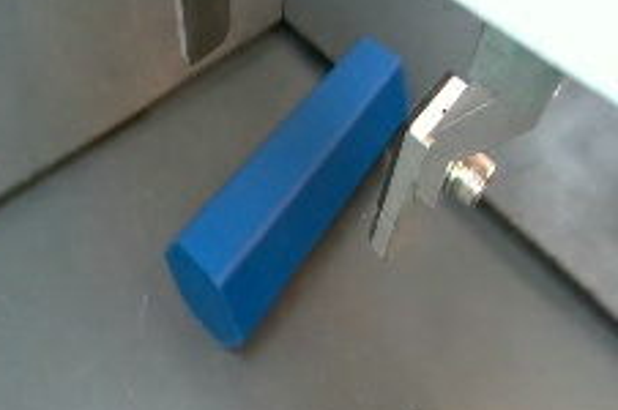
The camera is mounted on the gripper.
**the blue bar at <233, 263>, width
Measure in mm. Just the number.**
46

